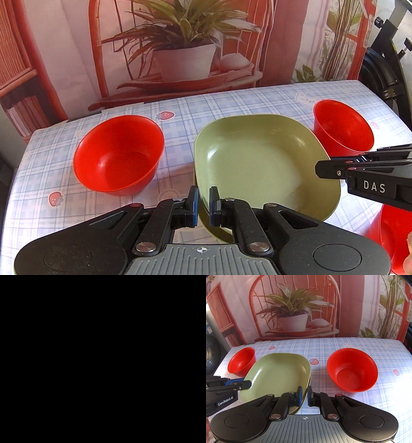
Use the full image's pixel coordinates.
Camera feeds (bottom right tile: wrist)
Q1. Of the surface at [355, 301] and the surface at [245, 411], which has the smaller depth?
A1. the surface at [245, 411]

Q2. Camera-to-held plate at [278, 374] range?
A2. 18.9cm

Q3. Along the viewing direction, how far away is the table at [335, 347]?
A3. 31.1cm

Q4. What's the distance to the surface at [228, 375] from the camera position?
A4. 29.8cm

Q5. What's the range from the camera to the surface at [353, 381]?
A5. 21.7cm

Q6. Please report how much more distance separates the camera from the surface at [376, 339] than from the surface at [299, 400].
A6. 22.3cm

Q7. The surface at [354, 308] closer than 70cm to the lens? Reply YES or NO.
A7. YES

